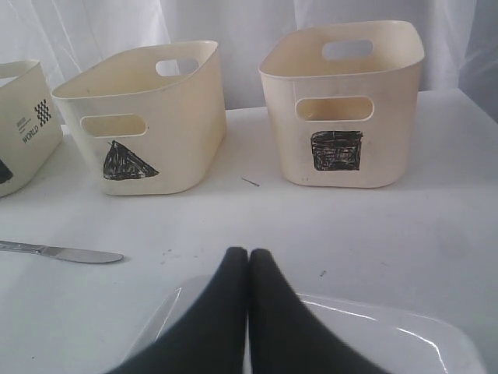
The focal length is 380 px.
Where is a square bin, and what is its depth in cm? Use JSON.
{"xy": [389, 149], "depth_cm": 45.2}
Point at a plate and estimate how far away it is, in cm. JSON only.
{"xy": [405, 336], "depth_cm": 31.5}
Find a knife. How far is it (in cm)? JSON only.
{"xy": [65, 252], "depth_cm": 48.6}
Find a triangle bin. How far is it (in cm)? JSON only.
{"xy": [180, 156], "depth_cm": 51.9}
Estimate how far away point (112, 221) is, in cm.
52.9
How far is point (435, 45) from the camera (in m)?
0.73
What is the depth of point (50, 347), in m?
0.36
